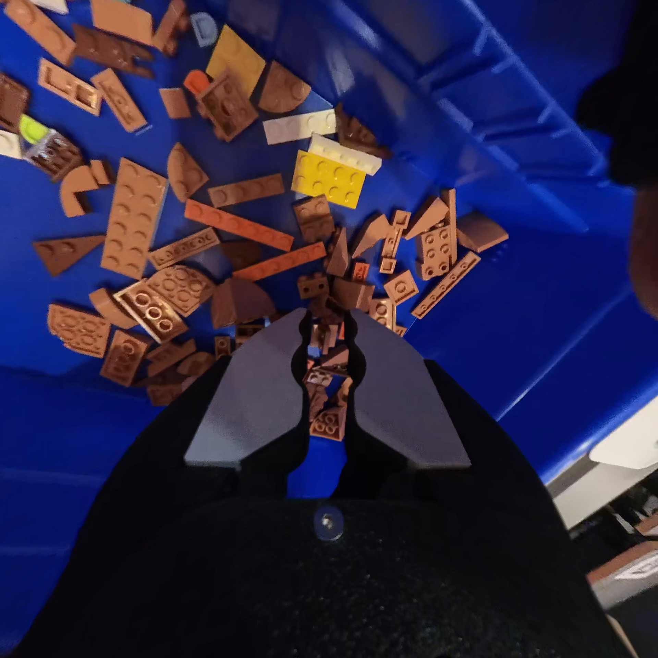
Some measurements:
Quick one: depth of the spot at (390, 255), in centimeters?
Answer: About 15.5 cm.
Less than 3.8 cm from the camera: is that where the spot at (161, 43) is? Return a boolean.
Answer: False
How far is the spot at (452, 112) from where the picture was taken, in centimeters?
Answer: About 8.5 cm.
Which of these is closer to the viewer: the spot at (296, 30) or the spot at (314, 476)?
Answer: The spot at (296, 30).
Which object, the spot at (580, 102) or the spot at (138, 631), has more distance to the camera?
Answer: The spot at (580, 102).
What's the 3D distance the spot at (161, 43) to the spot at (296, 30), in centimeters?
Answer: About 4.9 cm.
